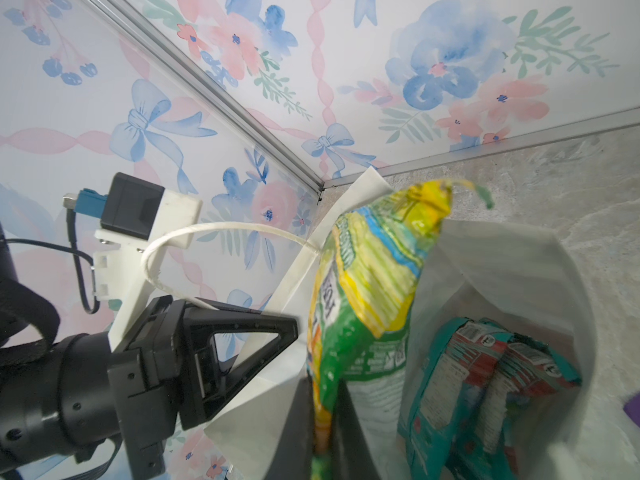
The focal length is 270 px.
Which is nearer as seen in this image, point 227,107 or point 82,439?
point 82,439

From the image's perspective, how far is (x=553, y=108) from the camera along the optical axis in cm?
36.6

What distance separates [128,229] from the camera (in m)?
0.151

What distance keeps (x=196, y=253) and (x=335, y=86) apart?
0.397 meters

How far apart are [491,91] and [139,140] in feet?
1.888

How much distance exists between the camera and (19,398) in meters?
0.137

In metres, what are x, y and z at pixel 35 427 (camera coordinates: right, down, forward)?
(-0.142, 0.088, 0.136)

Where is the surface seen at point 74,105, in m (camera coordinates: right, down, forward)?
(-0.384, -0.198, 0.427)

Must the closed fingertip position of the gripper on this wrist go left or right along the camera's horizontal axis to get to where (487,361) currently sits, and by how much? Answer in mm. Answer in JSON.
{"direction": "right", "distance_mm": 146}

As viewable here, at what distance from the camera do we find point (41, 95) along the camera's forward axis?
40.2 centimetres

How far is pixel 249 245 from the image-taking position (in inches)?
24.68

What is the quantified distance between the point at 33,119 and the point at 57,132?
0.027 meters

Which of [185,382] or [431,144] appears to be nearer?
[185,382]

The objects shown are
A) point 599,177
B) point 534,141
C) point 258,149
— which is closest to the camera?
point 599,177

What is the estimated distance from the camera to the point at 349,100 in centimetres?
47.9

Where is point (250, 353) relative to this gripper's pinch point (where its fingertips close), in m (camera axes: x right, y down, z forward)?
(-0.052, 0.029, 0.107)

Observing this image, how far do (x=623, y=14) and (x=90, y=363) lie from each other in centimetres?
52.9

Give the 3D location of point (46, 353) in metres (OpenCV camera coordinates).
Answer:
(-0.152, 0.059, 0.152)

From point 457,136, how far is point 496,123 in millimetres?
59

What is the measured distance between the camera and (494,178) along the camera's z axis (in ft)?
1.309

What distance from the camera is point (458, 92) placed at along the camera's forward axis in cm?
39.5

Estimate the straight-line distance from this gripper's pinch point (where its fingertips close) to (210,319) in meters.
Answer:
0.103

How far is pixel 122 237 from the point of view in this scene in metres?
0.152

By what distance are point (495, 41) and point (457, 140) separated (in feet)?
0.515

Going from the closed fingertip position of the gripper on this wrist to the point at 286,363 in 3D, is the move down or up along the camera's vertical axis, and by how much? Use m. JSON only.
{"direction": "down", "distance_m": 0.041}

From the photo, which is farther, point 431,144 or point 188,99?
point 188,99

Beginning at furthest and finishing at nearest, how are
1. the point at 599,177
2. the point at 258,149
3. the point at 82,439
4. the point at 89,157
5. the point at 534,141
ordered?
the point at 258,149 > the point at 89,157 > the point at 534,141 > the point at 599,177 > the point at 82,439
